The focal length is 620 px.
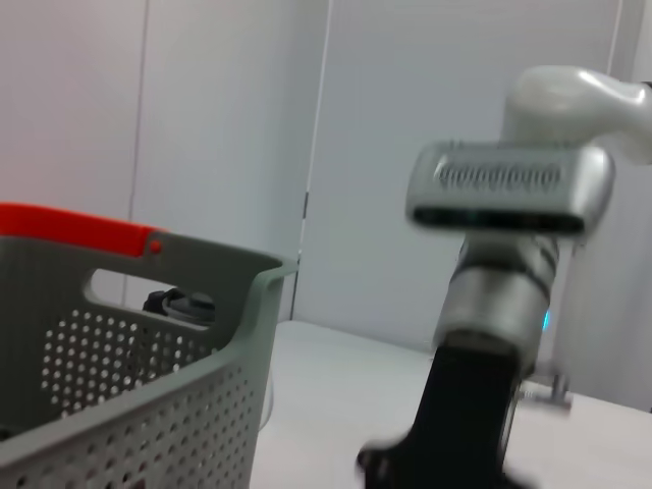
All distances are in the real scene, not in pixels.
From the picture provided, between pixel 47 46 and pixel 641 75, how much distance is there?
2.330ft

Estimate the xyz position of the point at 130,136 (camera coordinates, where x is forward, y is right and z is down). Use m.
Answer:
(0.593, -0.178, -0.107)

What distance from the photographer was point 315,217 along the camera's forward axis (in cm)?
96.5

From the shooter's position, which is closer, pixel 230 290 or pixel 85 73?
pixel 230 290

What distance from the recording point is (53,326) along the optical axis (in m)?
0.471

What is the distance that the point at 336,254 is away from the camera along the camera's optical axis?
3.147 ft

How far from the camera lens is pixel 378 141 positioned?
92.0cm

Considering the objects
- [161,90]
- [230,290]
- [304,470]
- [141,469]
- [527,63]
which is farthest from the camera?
[527,63]

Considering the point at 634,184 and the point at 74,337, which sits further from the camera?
the point at 634,184

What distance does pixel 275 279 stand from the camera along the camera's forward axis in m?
0.341

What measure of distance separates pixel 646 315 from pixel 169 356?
0.713 metres

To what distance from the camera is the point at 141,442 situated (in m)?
0.256

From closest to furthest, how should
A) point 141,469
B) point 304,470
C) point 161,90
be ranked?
1. point 141,469
2. point 304,470
3. point 161,90

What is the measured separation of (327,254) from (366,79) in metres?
0.268

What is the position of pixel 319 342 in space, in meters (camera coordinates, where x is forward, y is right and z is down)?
(0.880, 0.001, 0.135)

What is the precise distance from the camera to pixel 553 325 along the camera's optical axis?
87.7 cm

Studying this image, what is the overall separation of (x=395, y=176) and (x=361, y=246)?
0.117 metres

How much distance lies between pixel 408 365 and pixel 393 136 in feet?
1.087

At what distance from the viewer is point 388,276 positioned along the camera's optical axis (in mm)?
934

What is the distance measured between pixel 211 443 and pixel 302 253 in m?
0.670

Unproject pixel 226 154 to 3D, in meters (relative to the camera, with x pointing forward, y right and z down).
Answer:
(0.747, -0.111, -0.113)

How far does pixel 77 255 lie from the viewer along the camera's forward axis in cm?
46.2

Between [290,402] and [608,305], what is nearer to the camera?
[290,402]
